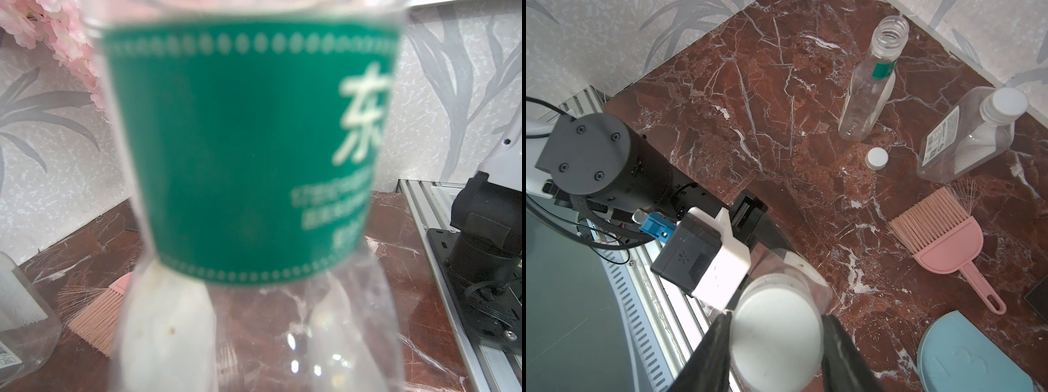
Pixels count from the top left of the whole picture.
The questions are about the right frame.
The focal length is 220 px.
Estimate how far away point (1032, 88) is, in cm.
43.3
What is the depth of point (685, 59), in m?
0.555
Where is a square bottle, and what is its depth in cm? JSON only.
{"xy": [966, 135], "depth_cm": 30.1}
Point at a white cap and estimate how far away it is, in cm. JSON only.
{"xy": [776, 338], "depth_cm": 9.0}
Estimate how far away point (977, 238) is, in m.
0.374
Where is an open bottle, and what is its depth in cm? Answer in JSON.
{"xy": [869, 94], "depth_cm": 33.2}
